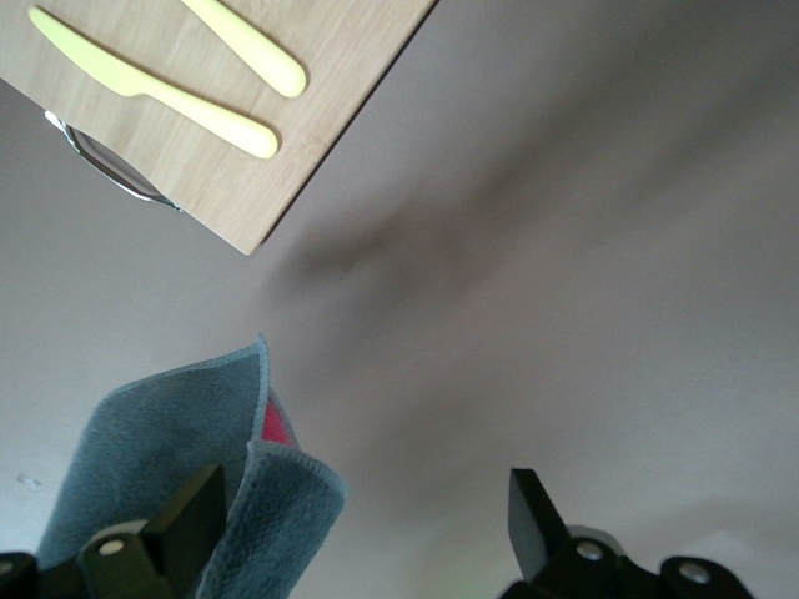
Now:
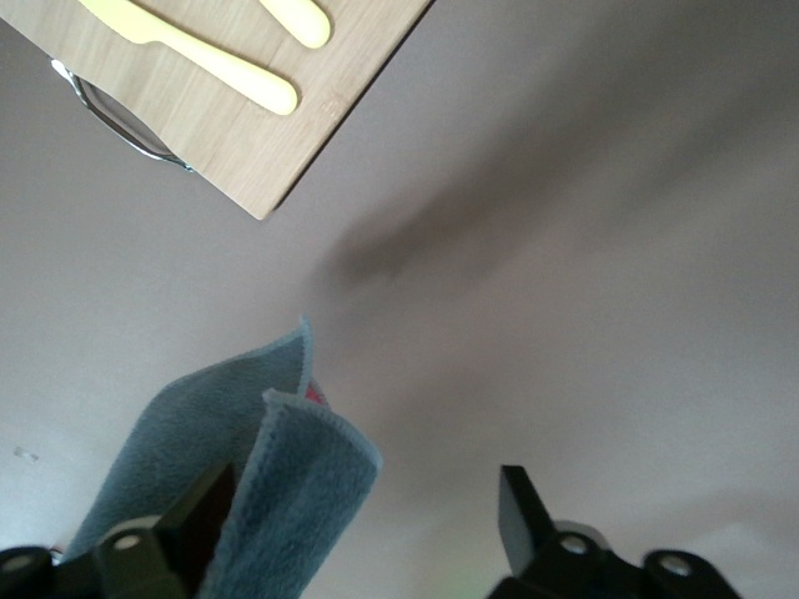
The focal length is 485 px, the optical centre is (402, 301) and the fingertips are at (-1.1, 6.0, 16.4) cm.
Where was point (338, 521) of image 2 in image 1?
[310, 554]
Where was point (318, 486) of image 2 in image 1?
[296, 527]
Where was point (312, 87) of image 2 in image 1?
[292, 132]
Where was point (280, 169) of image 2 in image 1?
[264, 207]
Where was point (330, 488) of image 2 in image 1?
[306, 528]
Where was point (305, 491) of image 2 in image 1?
[283, 533]
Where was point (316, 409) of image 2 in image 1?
[296, 456]
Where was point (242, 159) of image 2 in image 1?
[228, 198]
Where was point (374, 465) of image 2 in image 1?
[344, 500]
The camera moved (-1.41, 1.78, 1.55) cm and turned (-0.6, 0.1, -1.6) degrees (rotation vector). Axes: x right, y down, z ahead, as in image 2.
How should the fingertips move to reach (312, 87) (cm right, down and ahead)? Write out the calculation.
In image 1: (292, 132)
Lens distortion: small
Corrected for the turn = (292, 132) rotated by (0.6, -0.1, 1.6) degrees = (296, 123)
Parallax in y = 123 - 87 = 36 px
Pixels from centre = 123 - 301 = -178 px
Depth = (focal length * move down - pixels from centre * move ahead) / parallax = (485 * 1.78 - (-178) * 1.55) / 36 = (863.3 - (-275.9)) / 36 = 1139.2 / 36 = 31.6 cm
Right of the camera = (x - centre x) * depth / focal length = (312 - 402) * 31.6 / 485 = -5.9 cm
Down from the camera = (y - centre y) * depth / focal length = (87 - 301) * 31.6 / 485 = -13.9 cm
Offset = (right, down, depth) - fingertips = (-5.9, -13.9, 31.6) - (-1.1, 6.0, 16.4) = (-4.8, -19.9, 15.2) cm
Would closing now pinch that exact spot? no
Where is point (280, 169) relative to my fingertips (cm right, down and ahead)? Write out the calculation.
In image 1: (264, 207)
Lens distortion: small
Corrected for the turn = (264, 207) rotated by (0.6, -0.1, 1.6) degrees = (266, 198)
Parallax in y = 198 - 169 = 29 px
Pixels from centre = 198 - 301 = -103 px
Depth = (focal length * move down - pixels from centre * move ahead) / parallax = (485 * 1.78 - (-103) * 1.55) / 29 = (863.3 - (-159.65)) / 29 = 1022.95 / 29 = 35.3 cm
Right of the camera = (x - centre x) * depth / focal length = (280 - 402) * 35.3 / 485 = -8.9 cm
Down from the camera = (y - centre y) * depth / focal length = (169 - 301) * 35.3 / 485 = -9.6 cm
Offset = (right, down, depth) - fingertips = (-8.9, -9.6, 35.3) - (-1.1, 6.0, 16.4) = (-7.8, -15.6, 18.9) cm
Would closing now pinch that exact spot? no
